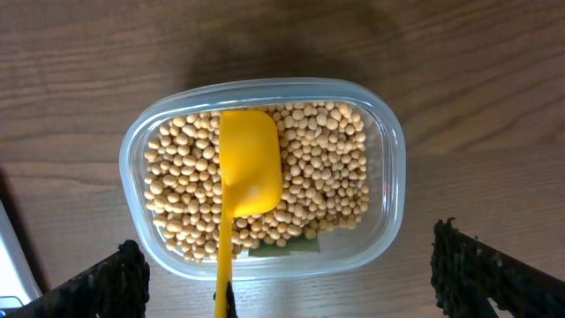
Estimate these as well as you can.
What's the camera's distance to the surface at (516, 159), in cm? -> 23.3 cm.
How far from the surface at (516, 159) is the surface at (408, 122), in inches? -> 3.9 in.
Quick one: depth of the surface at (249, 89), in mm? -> 150 mm.
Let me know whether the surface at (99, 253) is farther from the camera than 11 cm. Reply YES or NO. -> YES.
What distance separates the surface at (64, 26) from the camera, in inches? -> 8.0 in.
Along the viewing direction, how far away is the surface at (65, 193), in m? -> 0.244 m.
